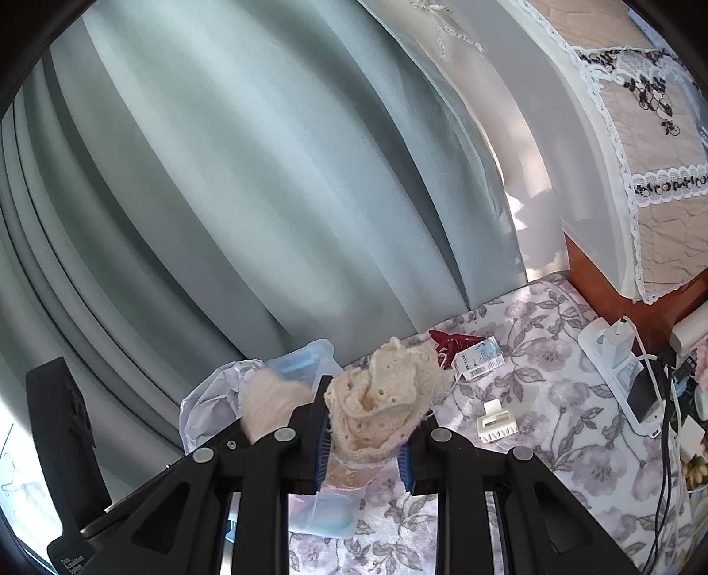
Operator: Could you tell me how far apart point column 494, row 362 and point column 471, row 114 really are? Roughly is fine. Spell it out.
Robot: Thirty-nine centimetres
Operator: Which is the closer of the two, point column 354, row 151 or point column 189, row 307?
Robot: Point column 354, row 151
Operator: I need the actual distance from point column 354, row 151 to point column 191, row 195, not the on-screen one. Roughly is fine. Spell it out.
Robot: Twenty-six centimetres
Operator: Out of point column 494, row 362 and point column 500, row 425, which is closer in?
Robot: Point column 500, row 425
